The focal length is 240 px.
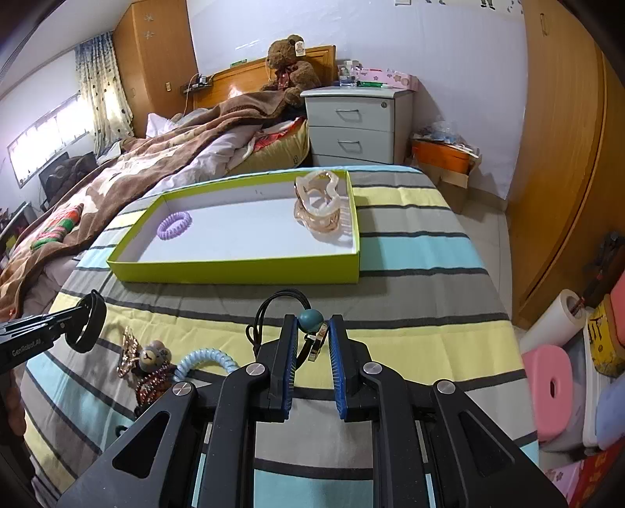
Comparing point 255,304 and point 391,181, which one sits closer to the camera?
point 255,304

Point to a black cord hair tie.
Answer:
(274,303)

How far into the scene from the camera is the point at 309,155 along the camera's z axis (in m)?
1.06

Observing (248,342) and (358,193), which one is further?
(358,193)

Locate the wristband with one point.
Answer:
[88,326]

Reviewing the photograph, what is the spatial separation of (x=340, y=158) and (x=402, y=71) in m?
0.65

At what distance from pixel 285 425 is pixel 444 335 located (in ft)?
0.41

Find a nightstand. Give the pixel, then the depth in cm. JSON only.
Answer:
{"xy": [358, 129], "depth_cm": 85.3}

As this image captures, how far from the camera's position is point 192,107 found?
1.70 m

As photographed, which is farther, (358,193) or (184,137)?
(184,137)

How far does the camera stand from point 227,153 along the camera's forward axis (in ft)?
2.45

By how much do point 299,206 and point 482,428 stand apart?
23.7 centimetres

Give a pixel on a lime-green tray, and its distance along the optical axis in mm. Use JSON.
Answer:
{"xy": [234, 272], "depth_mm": 191}

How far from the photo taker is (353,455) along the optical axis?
0.10 meters

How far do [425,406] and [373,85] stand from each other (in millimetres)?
1219

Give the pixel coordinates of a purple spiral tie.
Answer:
[175,226]

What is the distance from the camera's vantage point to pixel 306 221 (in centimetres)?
23.7

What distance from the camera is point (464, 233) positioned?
8.69 inches

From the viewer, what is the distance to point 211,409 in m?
0.06

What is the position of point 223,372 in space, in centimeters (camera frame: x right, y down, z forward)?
(-6.1, 7.7, 14.9)

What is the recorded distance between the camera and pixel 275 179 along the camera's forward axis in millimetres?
290

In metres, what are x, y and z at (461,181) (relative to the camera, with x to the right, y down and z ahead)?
(0.687, -0.369, 0.902)

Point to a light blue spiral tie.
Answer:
(207, 358)
